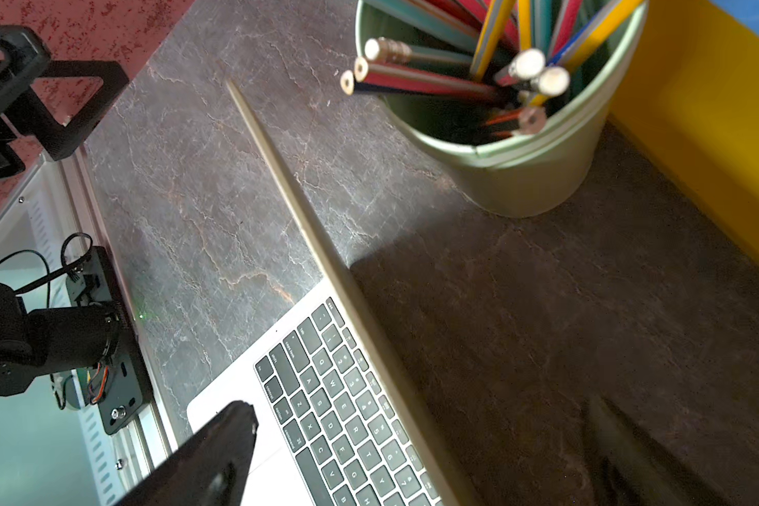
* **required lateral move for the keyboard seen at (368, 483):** left
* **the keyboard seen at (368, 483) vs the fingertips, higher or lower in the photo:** lower
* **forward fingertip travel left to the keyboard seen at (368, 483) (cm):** 9.3
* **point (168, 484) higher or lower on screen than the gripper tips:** lower
